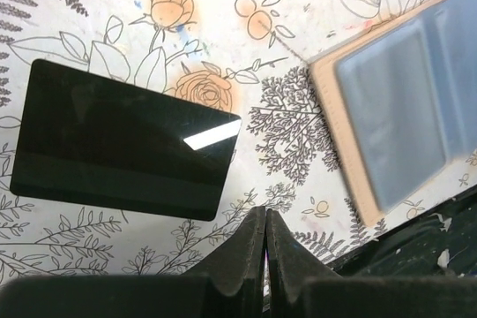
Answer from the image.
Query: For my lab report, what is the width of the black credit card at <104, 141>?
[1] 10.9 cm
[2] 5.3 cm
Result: 2
